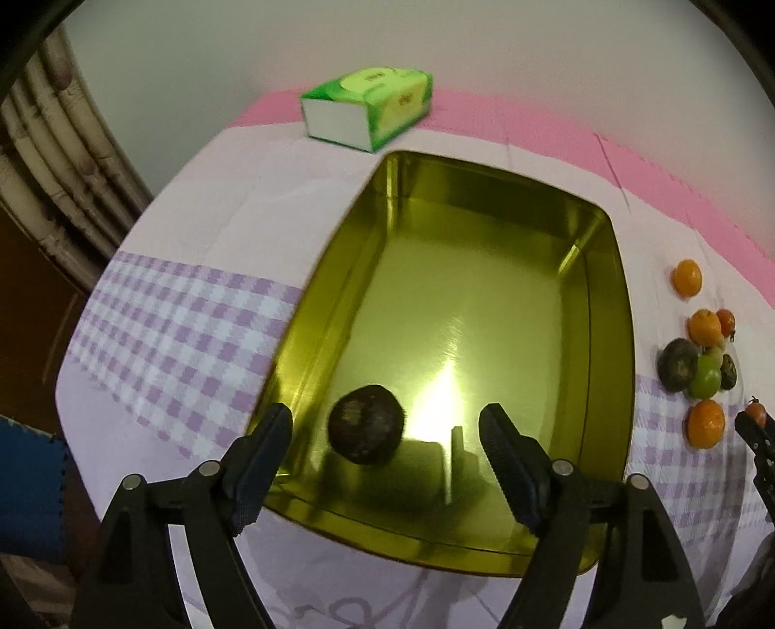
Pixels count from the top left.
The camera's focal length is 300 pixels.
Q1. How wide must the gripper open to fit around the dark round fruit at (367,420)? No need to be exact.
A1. 4 cm

